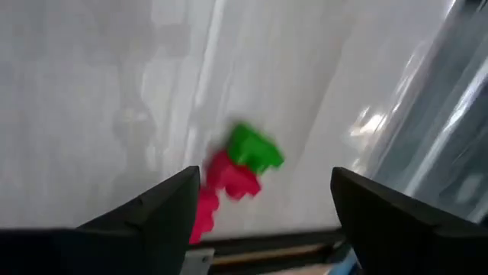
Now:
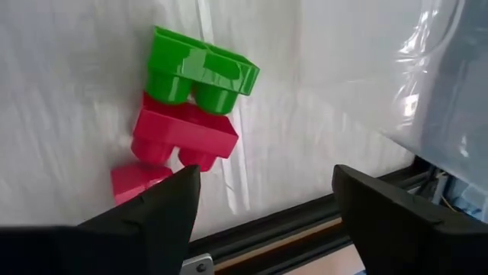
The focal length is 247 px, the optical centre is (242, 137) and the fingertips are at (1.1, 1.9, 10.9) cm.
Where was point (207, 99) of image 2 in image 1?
[255, 165]
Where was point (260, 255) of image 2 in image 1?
[252, 259]
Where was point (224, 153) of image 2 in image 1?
[252, 193]
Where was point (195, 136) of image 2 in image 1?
[237, 177]
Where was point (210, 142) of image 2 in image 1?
[244, 184]
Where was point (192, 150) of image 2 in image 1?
[234, 186]
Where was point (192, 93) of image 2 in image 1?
[249, 160]
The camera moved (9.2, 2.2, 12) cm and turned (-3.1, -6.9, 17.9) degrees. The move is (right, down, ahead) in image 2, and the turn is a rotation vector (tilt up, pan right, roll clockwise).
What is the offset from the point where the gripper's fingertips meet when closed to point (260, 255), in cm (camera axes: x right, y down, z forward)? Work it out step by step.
Same point in image 1: (252, 259)
Lens distortion: small
With the camera's turn undone = (252, 259) rotated by (3.1, 6.9, -17.9) degrees = (316, 232)
Shift in x = 316 - 260 = 56 px
Pixels from centre = 316 - 242 = 74 px
Depth = (focal length · move right - pixels from centre · move ahead) / shift = (247 · 9.2 - 74 · 12) / 56 = (2272.4 - 888) / 56 = 1384.4 / 56 = 24.7 cm
Right of the camera = (x - centre x) · depth / focal length = (260 - 242) · 24.7 / 247 = 1.8 cm
Down from the camera = (y - centre y) · depth / focal length = (255 - 137) · 24.7 / 247 = 11.8 cm
Offset = (right, down, depth) - fingertips = (1.8, 11.8, 24.7) - (1.1, 1.9, 10.9) = (0.7, 9.9, 13.8) cm
Would the fingertips close on that exact spot? no
